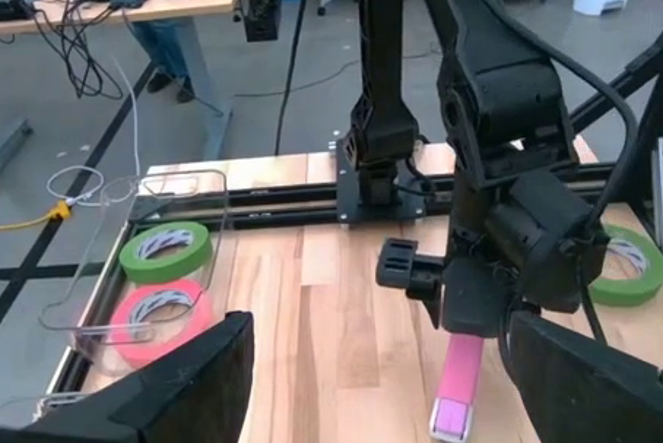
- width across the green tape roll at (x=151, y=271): 11.4 cm
